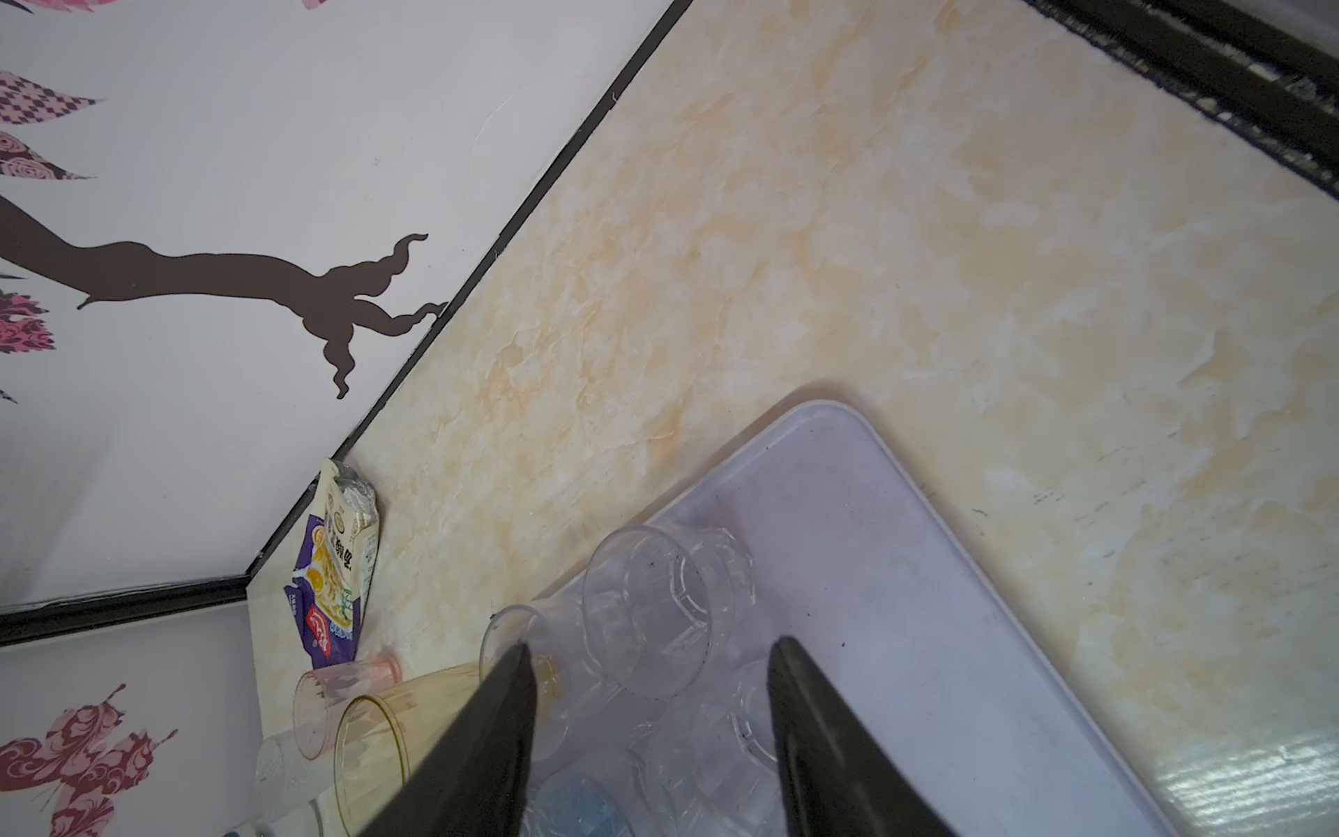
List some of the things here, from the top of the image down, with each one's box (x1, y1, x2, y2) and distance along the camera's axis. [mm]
1. white plastic tray: [651, 400, 1176, 837], 278 mm
2. purple snack bag: [284, 515, 362, 669], 594 mm
3. clear plastic cup: [293, 654, 401, 759], 490 mm
4. clear plastic cup: [646, 659, 785, 837], 310 mm
5. clear plastic cup: [333, 663, 479, 835], 323 mm
6. clear plastic cup: [256, 730, 333, 819], 472 mm

